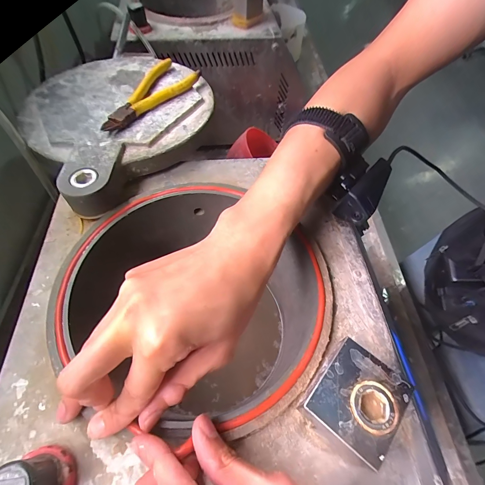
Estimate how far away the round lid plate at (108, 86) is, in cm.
34.6
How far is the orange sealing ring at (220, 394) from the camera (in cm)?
24.0
